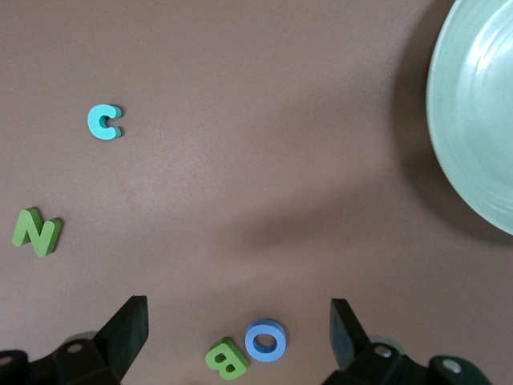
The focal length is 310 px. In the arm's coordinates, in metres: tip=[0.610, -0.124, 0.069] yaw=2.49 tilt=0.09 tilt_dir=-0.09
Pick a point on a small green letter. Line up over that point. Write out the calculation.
Small green letter: pixel (225, 358)
Going straight down, the gripper lands at: (253, 264)
Gap right in the image ≈ -0.024 m
Gap up in the image ≈ -0.080 m
Image right, in the arm's axes = (cos(yaw), sin(yaw)) = (cos(2.49), sin(2.49)) = (-0.795, 0.606)
Image up, in the arm's axes = (-sin(yaw), cos(yaw)) = (-0.606, -0.795)
Move = gap right × image right + gap up × image up = -0.024 × (-0.795, 0.606) + (-0.080) × (-0.606, -0.795) = (0.068, 0.049) m
Goal = tip + move = (0.610, -0.124) + (0.068, 0.049) = (0.678, -0.075) m
Distance to move = √(0.068² + 0.049²) = 0.084 m
Lined up before moving (within 0.02 m)? 0.084 ≥ 0.02, so no
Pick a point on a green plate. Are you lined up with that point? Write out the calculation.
Green plate: pixel (470, 70)
Going straight down, the gripper lands at: (253, 264)
Gap right in the image ≈ 0.145 m
Gap up in the image ≈ 0.135 m
Image right, in the arm's axes = (cos(yaw), sin(yaw)) = (cos(2.49), sin(2.49)) = (-0.795, 0.606)
Image up, in the arm's axes = (-sin(yaw), cos(yaw)) = (-0.606, -0.795)
Move = gap right × image right + gap up × image up = 0.145 × (-0.795, 0.606) + 0.135 × (-0.606, -0.795) = (-0.197, -0.019) m
Goal = tip + move = (0.610, -0.124) + (-0.197, -0.019) = (0.413, -0.143) m
Distance to move = √((-0.197)² + (-0.019)²) = 0.198 m
Lined up (within 0.02 m)? 0.198 ≥ 0.02, so no
